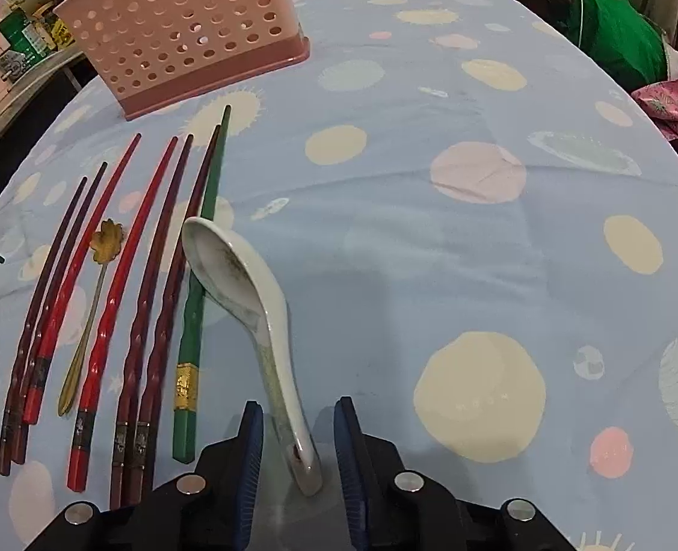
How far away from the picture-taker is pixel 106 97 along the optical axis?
1.221 ft

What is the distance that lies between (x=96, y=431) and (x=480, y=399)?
0.162 meters

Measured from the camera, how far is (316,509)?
10.5 centimetres

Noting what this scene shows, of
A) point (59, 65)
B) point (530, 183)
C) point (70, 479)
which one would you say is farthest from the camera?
point (59, 65)

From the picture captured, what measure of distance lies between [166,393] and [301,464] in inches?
2.59

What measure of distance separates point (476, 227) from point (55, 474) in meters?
0.229

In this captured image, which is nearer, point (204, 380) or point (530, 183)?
point (204, 380)

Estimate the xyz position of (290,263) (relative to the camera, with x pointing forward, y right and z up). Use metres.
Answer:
(0.161, -0.021, 0.005)

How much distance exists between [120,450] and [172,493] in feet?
0.274

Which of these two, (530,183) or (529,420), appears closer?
(529,420)

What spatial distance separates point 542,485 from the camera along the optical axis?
96mm

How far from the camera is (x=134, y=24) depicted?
217mm

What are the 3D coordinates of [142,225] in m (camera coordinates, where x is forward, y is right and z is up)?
(0.197, -0.114, 0.032)

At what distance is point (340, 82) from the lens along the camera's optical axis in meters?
0.239

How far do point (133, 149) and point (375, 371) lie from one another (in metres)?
0.259

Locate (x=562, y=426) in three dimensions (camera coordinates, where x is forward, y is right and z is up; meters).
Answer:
(0.105, 0.079, -0.049)

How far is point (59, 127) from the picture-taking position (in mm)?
373

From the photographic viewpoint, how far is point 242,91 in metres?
0.264

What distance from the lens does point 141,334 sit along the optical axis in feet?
0.501

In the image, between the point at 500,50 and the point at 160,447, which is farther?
the point at 500,50

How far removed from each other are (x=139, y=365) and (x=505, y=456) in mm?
152

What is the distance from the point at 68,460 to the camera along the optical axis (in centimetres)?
12.5

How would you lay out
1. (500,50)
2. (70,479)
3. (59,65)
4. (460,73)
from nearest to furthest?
(70,479), (460,73), (500,50), (59,65)
